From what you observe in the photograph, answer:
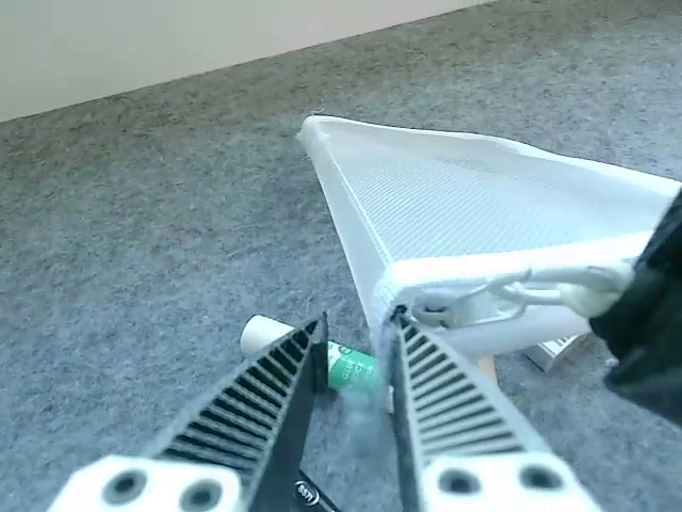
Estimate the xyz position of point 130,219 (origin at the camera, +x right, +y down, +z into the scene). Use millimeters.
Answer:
(-137, -23, 311)

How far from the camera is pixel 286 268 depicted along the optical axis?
0.888 ft

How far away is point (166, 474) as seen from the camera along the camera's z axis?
0.246 feet

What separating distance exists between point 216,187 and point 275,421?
0.838ft

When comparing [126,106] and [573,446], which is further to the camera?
[126,106]

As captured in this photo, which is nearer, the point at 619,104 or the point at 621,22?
the point at 619,104

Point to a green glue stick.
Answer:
(346, 368)

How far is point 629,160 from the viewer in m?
0.30

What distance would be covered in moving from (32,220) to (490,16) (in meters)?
0.43

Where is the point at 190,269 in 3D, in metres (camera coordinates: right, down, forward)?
(-0.088, 0.008, 0.277)

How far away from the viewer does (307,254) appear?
277mm

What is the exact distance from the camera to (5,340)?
0.837ft

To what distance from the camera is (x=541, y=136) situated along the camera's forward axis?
13.00 inches

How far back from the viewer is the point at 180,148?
1.180ft

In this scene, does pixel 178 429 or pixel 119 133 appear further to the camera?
pixel 119 133

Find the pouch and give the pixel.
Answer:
(480, 204)

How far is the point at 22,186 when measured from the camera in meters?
0.34

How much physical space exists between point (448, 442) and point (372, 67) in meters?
0.39

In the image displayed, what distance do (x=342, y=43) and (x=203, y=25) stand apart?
0.415 feet
